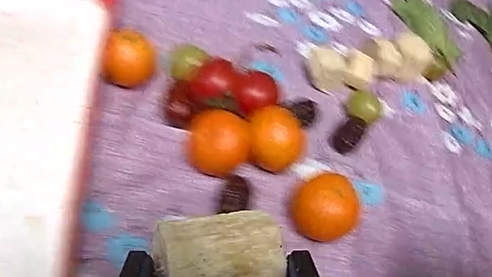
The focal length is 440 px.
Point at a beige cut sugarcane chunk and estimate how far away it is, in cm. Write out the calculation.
Position in the image: (217, 264)
Endpoints: (156, 273), (284, 257)
Apparent size = √((284 - 156)² + (273 - 257)²) = 129 px
Actual size ≈ 3.5 cm
Depth = focal length × actual size / apparent size = 440 × 3.5 / 129 = 11.9 cm
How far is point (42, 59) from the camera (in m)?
0.257
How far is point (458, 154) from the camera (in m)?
0.298
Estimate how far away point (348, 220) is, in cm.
21.3
